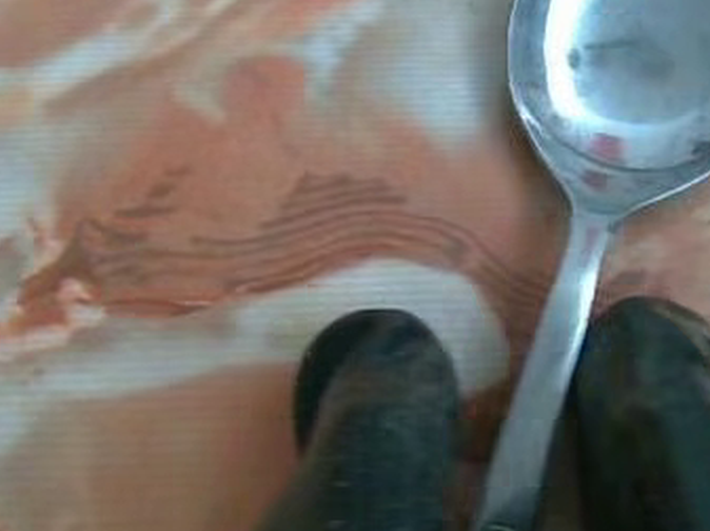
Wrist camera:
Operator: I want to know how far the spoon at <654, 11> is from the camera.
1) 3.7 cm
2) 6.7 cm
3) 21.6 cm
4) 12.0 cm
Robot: 4) 12.0 cm
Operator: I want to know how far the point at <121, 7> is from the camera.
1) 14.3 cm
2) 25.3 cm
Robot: 1) 14.3 cm
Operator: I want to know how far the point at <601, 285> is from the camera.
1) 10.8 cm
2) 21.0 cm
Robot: 1) 10.8 cm
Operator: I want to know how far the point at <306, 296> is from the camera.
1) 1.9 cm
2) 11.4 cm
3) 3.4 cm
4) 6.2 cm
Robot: 2) 11.4 cm
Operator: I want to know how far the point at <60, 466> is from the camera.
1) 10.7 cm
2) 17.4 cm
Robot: 1) 10.7 cm
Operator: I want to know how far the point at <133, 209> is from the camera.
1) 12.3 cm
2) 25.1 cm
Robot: 1) 12.3 cm
